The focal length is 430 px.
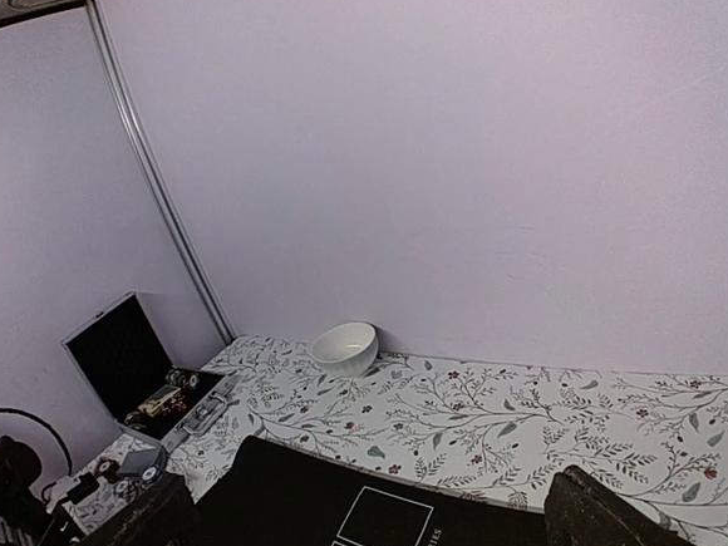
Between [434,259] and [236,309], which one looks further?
[236,309]

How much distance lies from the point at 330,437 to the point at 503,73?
0.547 metres

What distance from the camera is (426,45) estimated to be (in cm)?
46.4

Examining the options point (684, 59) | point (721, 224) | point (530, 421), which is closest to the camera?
point (684, 59)

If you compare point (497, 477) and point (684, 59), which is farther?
point (497, 477)

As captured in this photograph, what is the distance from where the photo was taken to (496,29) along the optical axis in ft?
1.343

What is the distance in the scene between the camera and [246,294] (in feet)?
3.110

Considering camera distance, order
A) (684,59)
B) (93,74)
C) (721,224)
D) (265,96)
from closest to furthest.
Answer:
1. (684,59)
2. (721,224)
3. (265,96)
4. (93,74)

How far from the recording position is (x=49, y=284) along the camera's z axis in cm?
72.9

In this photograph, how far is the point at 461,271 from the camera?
1.958ft

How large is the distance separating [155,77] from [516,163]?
29.22 inches

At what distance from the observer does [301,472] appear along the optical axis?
536 millimetres

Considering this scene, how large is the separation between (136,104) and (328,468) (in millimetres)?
872

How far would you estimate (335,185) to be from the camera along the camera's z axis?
0.649 meters

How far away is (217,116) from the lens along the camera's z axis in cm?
71.8

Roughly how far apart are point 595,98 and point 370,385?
54.2 cm

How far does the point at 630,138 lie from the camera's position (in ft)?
1.259

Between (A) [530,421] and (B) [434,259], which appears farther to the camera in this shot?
(B) [434,259]

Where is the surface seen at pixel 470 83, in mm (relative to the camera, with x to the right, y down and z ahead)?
(124, -222, 459)

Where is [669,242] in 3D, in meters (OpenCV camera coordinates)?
(0.351, -0.036, 0.406)

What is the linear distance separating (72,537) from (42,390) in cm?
41.5

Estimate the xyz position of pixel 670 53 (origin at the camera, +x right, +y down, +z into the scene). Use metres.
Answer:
(0.307, -0.222, 0.314)

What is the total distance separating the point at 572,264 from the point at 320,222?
401mm
